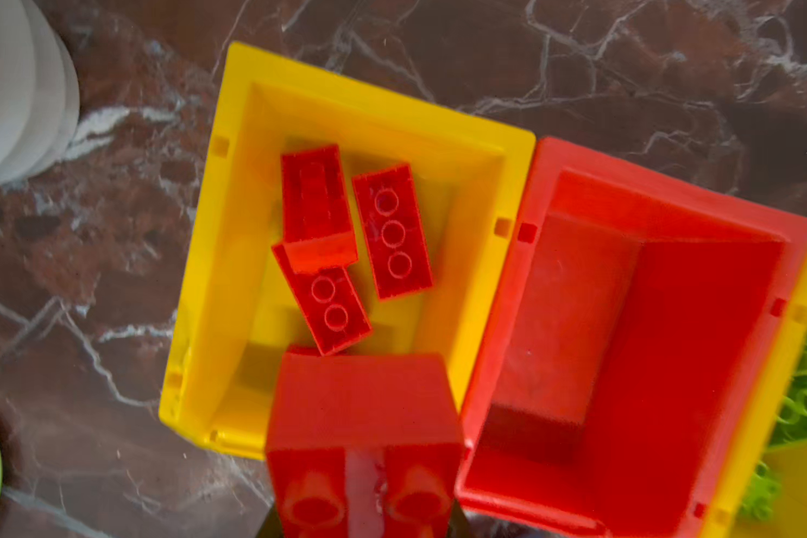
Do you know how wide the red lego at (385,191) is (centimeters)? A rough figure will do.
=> approximately 3 centimeters
